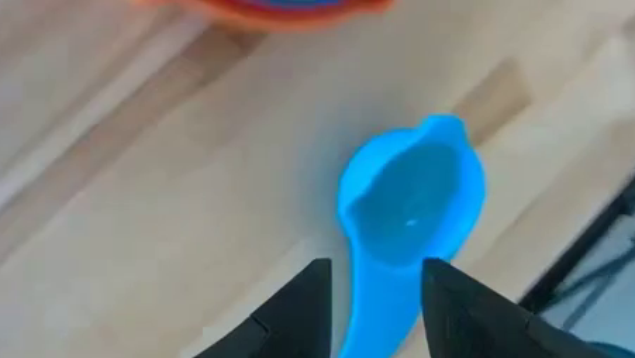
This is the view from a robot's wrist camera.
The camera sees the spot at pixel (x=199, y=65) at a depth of 16.5 centimetres.
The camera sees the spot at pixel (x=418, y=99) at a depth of 20.3 centimetres.
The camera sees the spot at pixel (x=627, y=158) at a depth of 27.6 centimetres.
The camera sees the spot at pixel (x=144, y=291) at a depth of 17.8 centimetres.
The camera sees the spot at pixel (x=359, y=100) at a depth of 19.2 centimetres.
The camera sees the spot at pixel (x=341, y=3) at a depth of 11.7 centimetres.
